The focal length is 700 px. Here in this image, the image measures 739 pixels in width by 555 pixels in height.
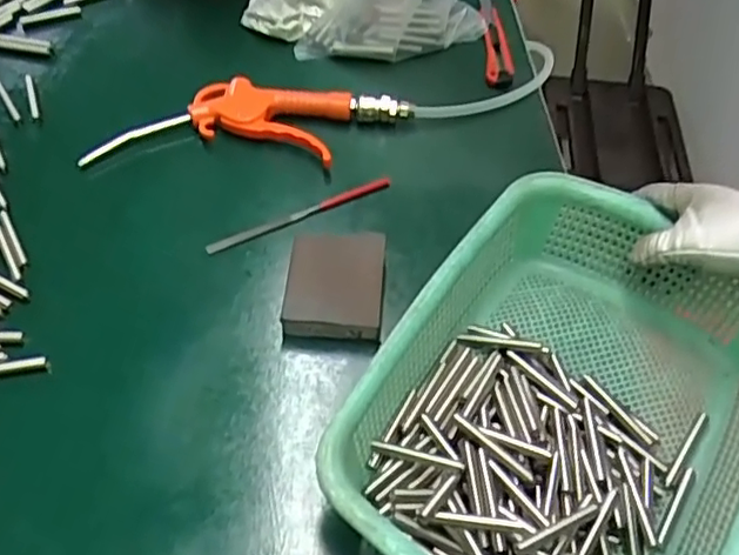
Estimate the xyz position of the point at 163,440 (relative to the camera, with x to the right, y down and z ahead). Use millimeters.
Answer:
(-135, 107, 454)

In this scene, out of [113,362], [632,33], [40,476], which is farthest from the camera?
[632,33]

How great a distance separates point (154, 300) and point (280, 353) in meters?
0.108

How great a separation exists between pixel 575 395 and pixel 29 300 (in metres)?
0.389

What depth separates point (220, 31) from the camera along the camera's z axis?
28.23 inches

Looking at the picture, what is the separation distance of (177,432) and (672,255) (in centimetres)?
33.7

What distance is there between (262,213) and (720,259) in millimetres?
327

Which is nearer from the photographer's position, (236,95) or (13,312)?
(13,312)

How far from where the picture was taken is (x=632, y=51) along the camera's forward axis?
6.665ft

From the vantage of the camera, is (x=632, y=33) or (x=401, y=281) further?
(x=632, y=33)

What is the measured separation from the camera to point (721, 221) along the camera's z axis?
435 millimetres

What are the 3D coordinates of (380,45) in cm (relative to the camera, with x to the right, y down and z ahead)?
(0.9, -21.7, 66.3)

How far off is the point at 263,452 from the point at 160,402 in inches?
3.20

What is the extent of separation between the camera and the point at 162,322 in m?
0.513

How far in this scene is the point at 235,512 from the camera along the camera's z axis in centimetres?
42.8

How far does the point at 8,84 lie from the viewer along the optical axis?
2.079 feet

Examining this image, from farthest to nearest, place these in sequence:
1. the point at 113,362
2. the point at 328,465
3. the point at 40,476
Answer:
the point at 113,362 → the point at 40,476 → the point at 328,465

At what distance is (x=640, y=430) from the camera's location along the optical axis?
1.522 feet

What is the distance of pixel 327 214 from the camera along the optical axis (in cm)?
57.1

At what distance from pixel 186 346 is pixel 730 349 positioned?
38.4cm

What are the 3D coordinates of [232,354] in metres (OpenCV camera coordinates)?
(-0.097, 0.054, 0.493)

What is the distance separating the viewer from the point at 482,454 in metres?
0.416

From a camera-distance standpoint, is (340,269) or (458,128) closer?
(340,269)
